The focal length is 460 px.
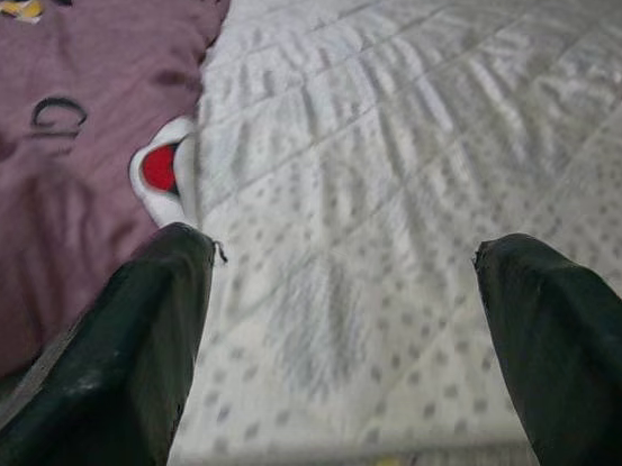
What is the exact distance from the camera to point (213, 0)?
66.9cm

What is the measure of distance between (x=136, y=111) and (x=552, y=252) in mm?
373

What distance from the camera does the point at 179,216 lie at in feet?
1.06

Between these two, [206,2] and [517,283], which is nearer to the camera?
[517,283]

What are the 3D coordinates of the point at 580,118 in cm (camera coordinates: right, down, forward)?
(28.5, -12.1, 47.9)

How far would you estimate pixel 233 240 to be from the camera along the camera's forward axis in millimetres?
336

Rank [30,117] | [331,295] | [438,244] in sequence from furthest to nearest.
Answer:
[30,117] > [438,244] > [331,295]

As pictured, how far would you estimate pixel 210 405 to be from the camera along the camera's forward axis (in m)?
0.25

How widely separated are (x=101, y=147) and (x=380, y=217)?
224 mm

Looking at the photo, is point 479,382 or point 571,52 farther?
point 571,52

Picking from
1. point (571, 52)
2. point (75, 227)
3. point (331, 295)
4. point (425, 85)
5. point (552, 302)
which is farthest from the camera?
point (571, 52)

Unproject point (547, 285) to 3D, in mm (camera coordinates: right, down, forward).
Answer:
(38, 9, 73)

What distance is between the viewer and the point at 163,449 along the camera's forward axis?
2.92 inches

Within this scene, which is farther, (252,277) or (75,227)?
(252,277)

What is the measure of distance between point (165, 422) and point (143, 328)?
0.067 feet

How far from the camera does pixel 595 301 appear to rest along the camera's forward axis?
0.221 ft

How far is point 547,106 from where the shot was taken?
494 millimetres

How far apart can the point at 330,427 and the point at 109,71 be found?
0.41 m

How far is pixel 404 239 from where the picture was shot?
34.1 cm

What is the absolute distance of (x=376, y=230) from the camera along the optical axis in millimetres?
347

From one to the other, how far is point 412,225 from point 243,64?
32.0 cm

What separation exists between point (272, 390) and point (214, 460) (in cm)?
4.6

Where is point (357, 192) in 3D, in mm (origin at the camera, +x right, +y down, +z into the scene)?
(39, -34, 380)
